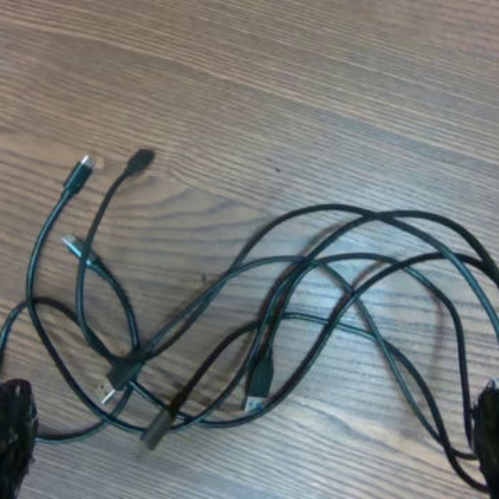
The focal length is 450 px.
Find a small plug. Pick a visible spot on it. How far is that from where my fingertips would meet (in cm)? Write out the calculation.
Where the fingertips would meet: pixel (258, 409), depth ≈ 9.5 cm
Small plug: pixel (259, 376), depth ≈ 32.4 cm
Ahead = object depth - fingertip depth = 32.4 - 9.5 = 22.9 cm
Right of the fingertips ≈ -0.2 cm
Down from the fingertips ≈ 5.7 cm
Distance = √(ahead² + right² + down²) = √(22.9² + (-0.2)² + 5.7²) = 23.6 cm
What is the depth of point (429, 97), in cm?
35.0
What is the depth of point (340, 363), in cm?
33.0
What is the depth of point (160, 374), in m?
0.328
